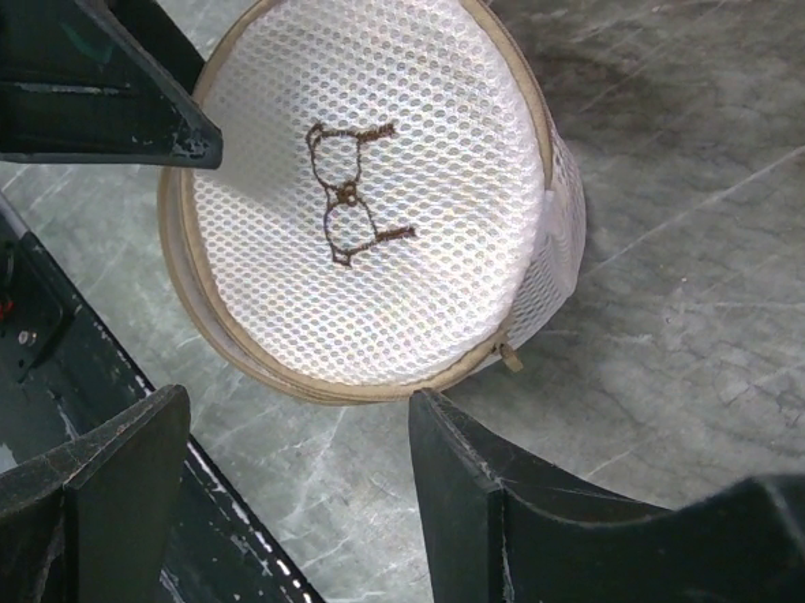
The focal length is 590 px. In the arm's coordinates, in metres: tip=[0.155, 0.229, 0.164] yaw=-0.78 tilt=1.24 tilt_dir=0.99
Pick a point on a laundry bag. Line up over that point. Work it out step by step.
Laundry bag: at (373, 246)
Going straight down, the gripper lands at: (479, 453)
Error right in the picture ≈ -0.007 m
Error up in the picture ≈ 0.069 m
Picture right, in the arm's axes = (cos(yaw), sin(yaw)) = (cos(-0.78), sin(-0.78)) = (0.711, -0.703)
Picture up, in the arm's axes = (-sin(yaw), cos(yaw)) = (0.703, 0.711)
Move = error right * picture right + error up * picture up = -0.007 * (0.711, -0.703) + 0.069 * (0.703, 0.711) = (0.044, 0.054) m
Goal = tip + move = (0.155, 0.229) + (0.044, 0.054) = (0.199, 0.283) m
Length of the move = sqrt(0.044^2 + 0.054^2) = 0.070 m
Lined up to begin with (within 0.02 m)? 0.070 >= 0.02, so no
